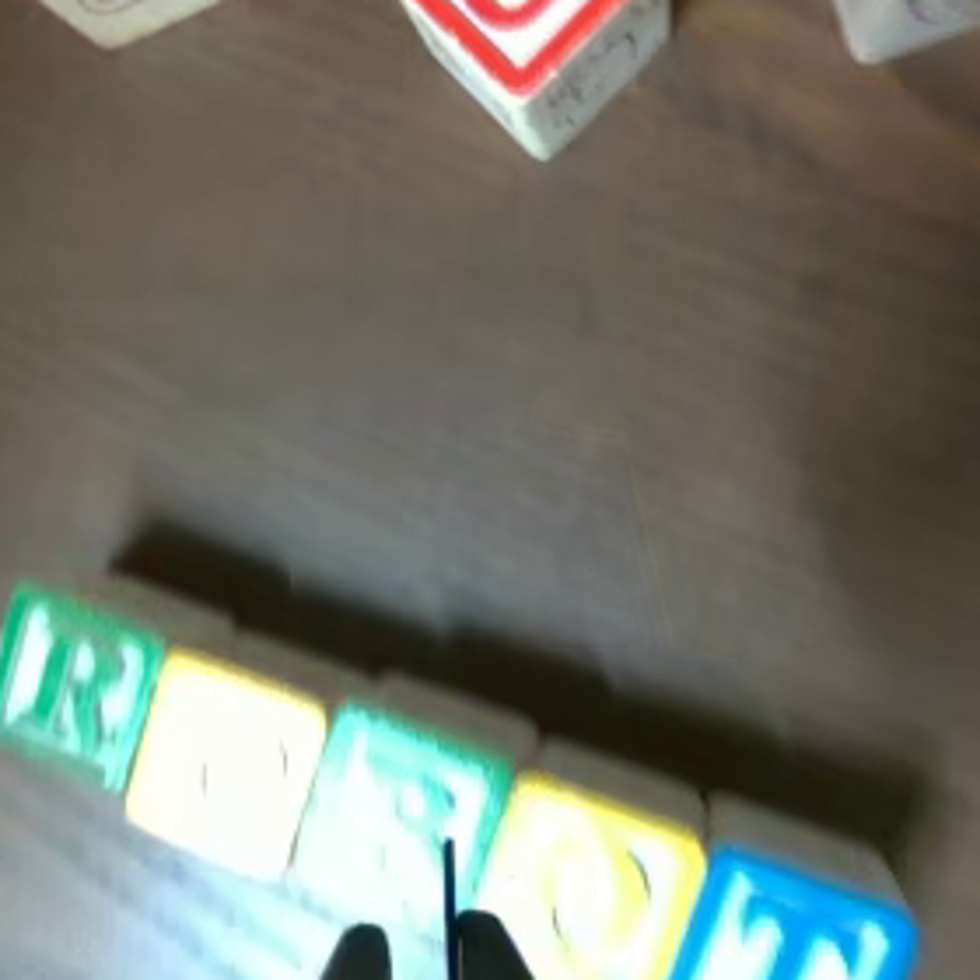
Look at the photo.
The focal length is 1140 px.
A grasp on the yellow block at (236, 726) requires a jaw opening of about 3cm.
